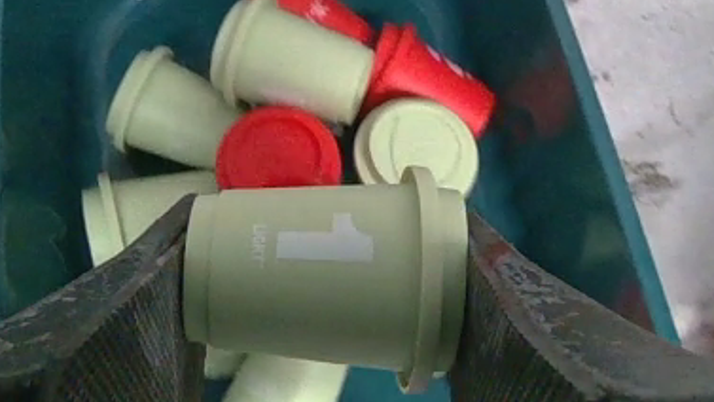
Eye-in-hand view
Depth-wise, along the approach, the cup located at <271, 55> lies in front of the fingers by 7.3 centimeters.
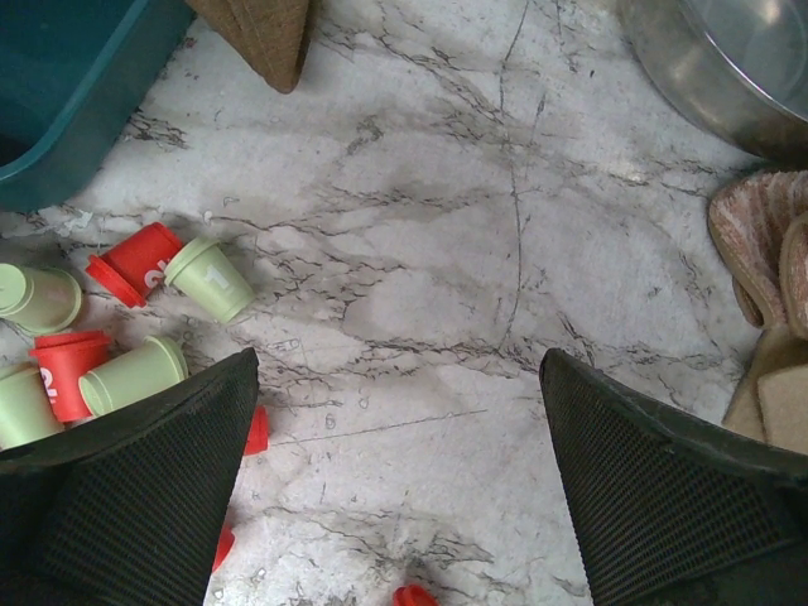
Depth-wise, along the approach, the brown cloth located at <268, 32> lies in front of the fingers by 20.5 centimeters.
